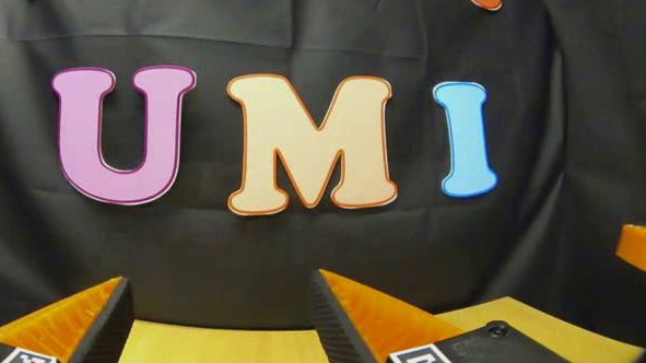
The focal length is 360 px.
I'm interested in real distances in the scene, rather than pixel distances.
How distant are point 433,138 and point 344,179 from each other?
0.238 meters

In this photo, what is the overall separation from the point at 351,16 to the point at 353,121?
281mm

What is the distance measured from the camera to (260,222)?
2.237 feet

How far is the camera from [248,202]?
0.668 meters

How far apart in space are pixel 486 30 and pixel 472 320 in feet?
2.723

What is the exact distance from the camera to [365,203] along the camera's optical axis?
2.425 feet

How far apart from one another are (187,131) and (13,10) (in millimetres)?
592

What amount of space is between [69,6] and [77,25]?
77 mm

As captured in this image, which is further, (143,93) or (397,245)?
(397,245)

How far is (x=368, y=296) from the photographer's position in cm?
14.3

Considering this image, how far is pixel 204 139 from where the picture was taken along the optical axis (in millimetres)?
632

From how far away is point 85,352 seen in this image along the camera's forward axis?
0.259 feet

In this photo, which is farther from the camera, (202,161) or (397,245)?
(397,245)

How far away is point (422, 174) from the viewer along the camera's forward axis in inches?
30.29

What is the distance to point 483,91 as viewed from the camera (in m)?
0.793

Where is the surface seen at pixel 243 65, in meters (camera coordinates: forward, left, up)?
(0.649, 0.154, 0.264)

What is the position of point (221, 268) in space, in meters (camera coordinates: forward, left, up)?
(0.676, 0.195, -0.207)

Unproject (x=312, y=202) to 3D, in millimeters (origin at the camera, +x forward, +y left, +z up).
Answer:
(707, 21, -49)

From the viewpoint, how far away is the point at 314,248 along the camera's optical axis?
2.368 feet

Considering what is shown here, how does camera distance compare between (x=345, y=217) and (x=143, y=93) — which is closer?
(x=143, y=93)

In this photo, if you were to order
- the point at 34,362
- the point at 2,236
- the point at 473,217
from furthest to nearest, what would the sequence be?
the point at 473,217, the point at 2,236, the point at 34,362

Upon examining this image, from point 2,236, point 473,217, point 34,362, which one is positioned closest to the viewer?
point 34,362

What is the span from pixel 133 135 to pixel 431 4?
31.51 inches
